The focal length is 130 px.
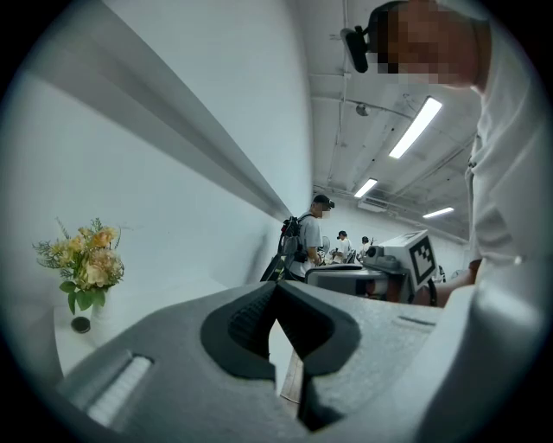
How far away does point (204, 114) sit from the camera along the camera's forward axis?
0.339m

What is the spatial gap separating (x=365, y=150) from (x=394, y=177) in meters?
1.456

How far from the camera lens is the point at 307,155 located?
2.073 meters

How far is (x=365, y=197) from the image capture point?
4039 millimetres

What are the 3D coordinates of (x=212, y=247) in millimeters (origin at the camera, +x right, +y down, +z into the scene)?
(-392, 171, 747)

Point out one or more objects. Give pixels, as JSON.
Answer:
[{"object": "person", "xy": [312, 234]}]

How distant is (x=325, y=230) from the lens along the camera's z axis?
4.696m

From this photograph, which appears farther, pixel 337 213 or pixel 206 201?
pixel 337 213

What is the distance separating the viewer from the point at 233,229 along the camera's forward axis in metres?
0.921

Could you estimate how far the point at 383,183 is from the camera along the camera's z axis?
332.5cm

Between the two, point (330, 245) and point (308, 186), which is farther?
point (330, 245)

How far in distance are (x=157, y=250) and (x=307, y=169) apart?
2.504 metres

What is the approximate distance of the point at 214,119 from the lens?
364mm

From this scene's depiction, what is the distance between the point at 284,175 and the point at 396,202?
4818mm

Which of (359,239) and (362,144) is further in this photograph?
(359,239)

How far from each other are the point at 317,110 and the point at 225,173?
2024mm

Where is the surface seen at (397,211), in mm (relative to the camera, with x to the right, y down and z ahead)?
(4454, -318, 3828)

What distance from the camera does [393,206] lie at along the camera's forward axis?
3.876m
